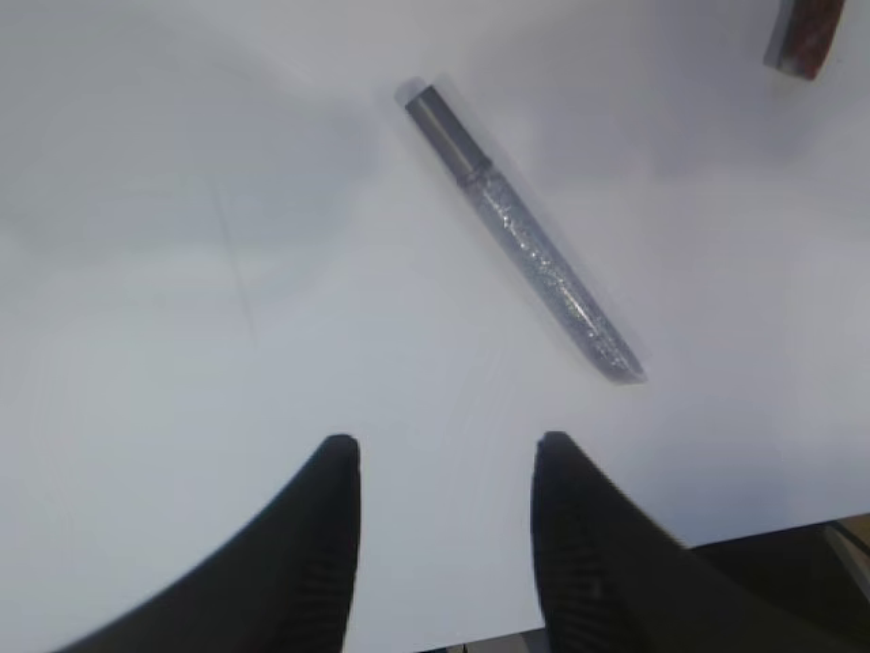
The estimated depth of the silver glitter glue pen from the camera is twenty-two centimetres.
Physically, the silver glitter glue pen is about thirteen centimetres in length.
